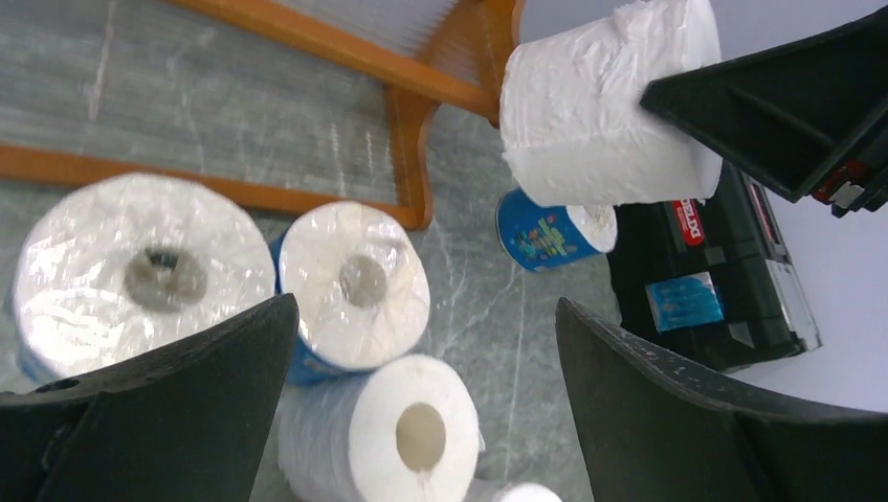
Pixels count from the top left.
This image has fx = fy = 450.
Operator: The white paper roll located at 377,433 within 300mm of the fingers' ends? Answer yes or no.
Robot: Yes
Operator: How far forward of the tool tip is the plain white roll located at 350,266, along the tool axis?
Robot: 9.3cm
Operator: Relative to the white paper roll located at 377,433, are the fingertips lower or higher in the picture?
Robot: Higher
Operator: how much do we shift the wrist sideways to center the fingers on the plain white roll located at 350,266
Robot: Left 5.3cm
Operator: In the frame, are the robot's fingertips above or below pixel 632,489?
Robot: Above
